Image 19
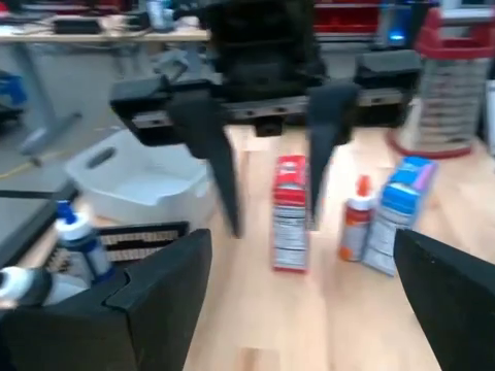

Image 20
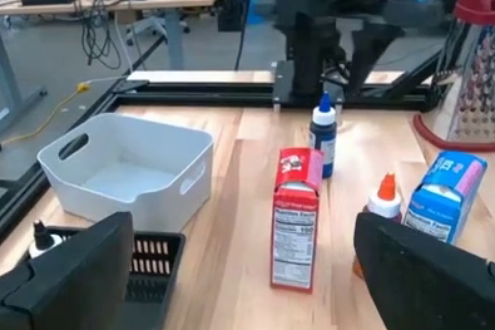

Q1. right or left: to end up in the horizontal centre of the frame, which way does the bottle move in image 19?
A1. right

